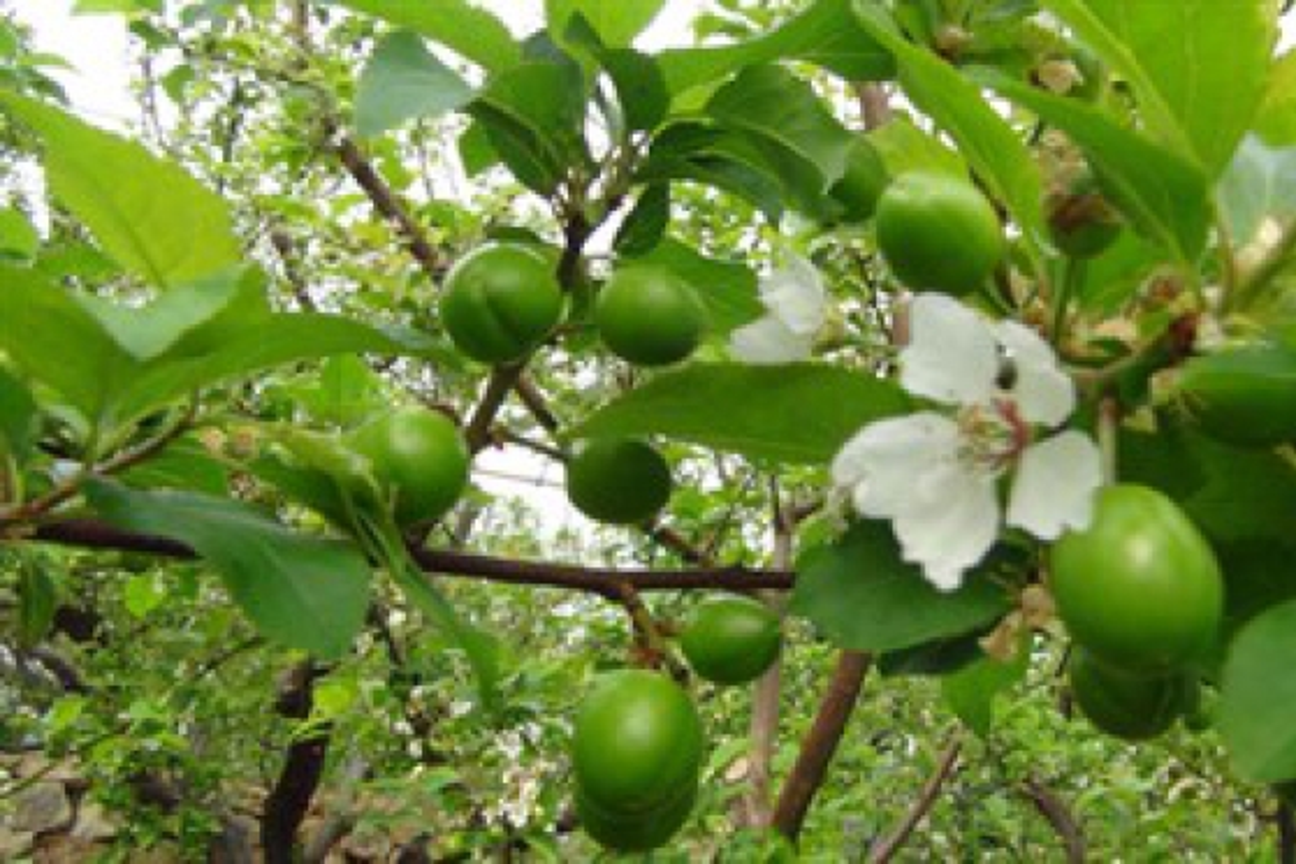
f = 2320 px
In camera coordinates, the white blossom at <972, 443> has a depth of 37.0 centimetres.
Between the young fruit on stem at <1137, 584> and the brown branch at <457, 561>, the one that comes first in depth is the young fruit on stem.
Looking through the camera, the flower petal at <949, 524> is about 36.1 centimetres away.
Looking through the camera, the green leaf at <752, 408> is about 39.0 centimetres away.
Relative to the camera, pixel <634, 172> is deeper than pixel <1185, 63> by 10.8 centimetres.
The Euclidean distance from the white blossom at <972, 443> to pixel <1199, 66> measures 6.9 centimetres.
